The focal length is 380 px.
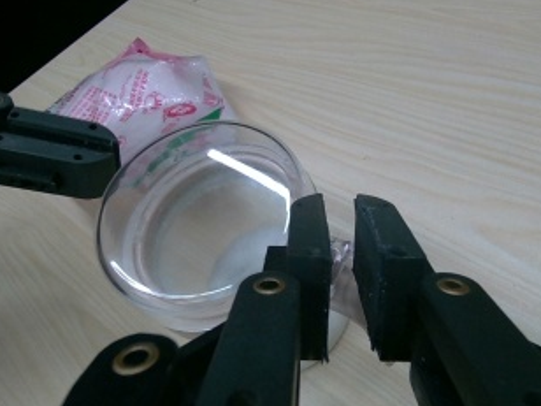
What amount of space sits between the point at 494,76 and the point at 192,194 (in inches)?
9.30

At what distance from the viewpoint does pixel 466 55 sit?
280 mm

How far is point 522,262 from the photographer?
0.621 feet

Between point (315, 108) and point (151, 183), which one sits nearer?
point (151, 183)

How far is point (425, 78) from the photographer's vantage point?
28.0cm

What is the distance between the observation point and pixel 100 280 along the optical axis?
0.886 ft

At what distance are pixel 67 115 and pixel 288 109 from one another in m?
0.176

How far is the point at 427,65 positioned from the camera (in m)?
0.286

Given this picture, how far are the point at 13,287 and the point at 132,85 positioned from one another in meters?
0.170

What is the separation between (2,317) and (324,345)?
28.3 centimetres

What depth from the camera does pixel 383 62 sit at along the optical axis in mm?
303

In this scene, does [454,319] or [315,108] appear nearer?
[454,319]

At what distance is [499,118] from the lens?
24.1cm

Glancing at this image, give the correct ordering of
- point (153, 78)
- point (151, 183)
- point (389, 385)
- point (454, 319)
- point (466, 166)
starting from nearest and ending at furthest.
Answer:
point (454, 319), point (151, 183), point (389, 385), point (466, 166), point (153, 78)

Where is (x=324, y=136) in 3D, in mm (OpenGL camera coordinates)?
(40, 49, -278)

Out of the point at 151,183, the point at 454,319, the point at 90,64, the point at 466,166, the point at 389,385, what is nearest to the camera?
the point at 454,319

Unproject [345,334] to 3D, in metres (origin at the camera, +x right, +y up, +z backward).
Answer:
(0.040, -0.070, -0.199)

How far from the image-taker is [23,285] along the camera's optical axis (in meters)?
0.288

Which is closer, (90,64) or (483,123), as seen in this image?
(483,123)

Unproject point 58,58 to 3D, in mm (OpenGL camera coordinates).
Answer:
(-247, 169, -470)

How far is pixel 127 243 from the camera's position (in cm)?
15.1

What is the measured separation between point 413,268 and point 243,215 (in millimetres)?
92

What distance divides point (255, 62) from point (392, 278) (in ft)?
1.035
